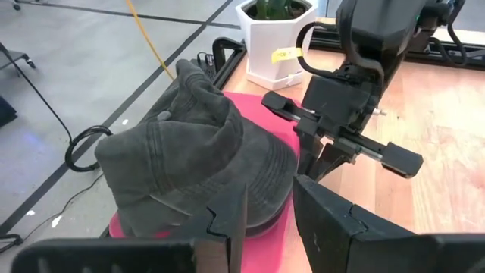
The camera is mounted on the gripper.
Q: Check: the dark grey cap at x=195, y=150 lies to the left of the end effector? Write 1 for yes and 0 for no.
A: 1
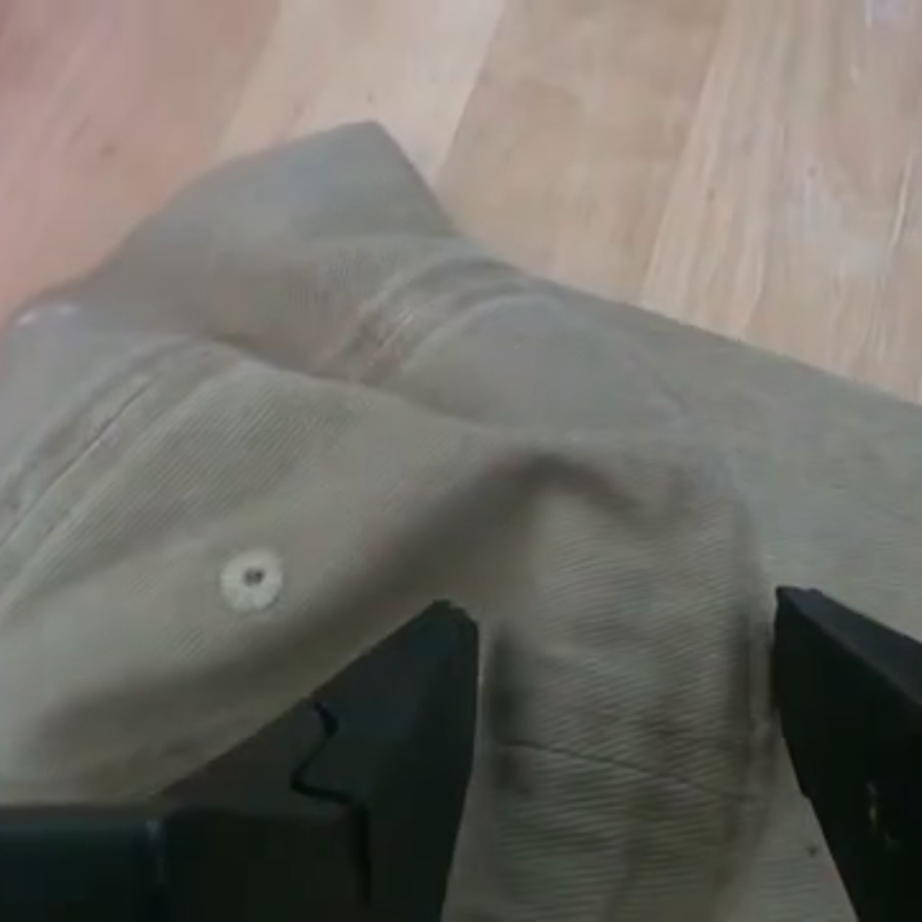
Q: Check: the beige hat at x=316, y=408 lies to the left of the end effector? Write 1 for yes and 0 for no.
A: 1
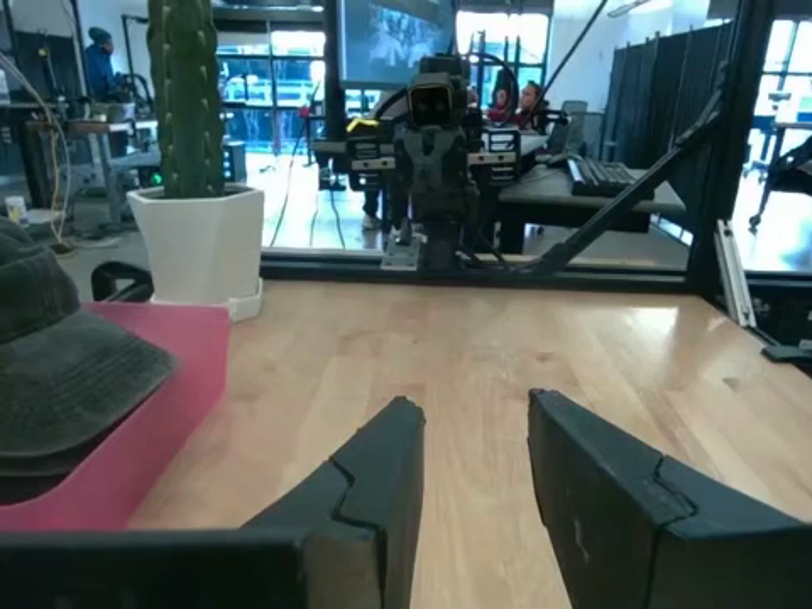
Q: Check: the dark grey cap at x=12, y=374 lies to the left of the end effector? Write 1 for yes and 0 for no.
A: 1
